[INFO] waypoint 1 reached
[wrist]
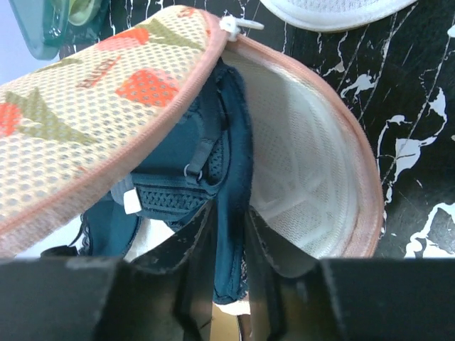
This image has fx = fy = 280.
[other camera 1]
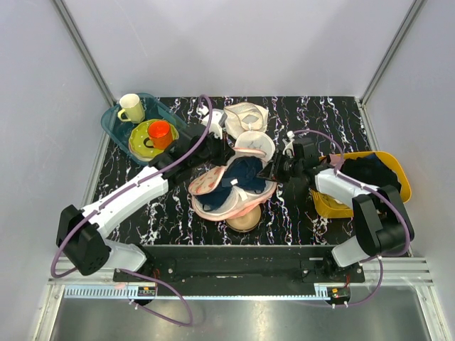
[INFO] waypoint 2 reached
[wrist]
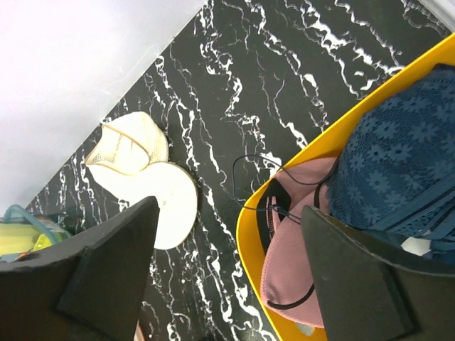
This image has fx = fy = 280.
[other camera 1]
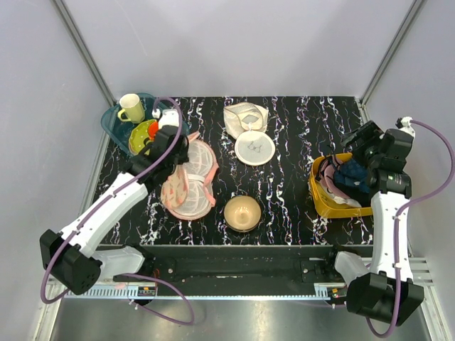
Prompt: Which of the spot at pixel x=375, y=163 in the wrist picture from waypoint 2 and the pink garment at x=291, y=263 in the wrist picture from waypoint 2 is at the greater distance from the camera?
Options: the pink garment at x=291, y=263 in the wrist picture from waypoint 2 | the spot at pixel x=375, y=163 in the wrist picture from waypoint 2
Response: the pink garment at x=291, y=263 in the wrist picture from waypoint 2

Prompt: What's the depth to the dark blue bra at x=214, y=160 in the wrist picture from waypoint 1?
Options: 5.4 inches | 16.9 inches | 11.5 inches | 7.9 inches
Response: 5.4 inches

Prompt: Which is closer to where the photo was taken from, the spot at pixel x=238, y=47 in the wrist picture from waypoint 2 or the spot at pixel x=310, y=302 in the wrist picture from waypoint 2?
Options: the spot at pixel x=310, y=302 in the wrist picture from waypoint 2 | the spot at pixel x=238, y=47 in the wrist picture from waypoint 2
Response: the spot at pixel x=310, y=302 in the wrist picture from waypoint 2

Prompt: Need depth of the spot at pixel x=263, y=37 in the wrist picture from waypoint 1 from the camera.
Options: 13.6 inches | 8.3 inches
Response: 8.3 inches

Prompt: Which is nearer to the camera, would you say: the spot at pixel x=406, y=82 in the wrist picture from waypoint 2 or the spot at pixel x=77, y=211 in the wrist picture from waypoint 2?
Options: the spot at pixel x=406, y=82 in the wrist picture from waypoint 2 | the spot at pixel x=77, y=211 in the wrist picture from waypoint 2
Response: the spot at pixel x=406, y=82 in the wrist picture from waypoint 2

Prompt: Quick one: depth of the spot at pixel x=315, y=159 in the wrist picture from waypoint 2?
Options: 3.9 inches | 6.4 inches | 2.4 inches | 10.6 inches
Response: 10.6 inches

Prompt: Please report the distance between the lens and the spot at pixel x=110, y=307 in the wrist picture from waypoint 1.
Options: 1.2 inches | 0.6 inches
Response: 1.2 inches

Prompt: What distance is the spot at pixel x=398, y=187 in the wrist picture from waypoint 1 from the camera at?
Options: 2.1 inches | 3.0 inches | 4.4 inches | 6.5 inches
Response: 6.5 inches

